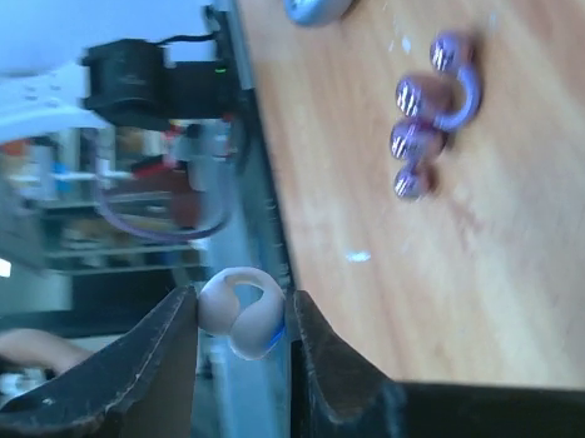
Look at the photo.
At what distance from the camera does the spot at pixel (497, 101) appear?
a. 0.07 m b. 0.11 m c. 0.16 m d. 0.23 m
c
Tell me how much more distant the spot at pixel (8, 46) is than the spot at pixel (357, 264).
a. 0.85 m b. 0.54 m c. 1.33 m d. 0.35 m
b
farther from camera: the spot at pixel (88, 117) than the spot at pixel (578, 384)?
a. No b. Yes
b
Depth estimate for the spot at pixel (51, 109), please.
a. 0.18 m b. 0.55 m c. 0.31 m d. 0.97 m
b
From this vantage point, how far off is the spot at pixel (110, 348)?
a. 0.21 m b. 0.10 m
b
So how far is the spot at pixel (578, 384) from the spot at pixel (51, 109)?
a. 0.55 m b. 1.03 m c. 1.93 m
a
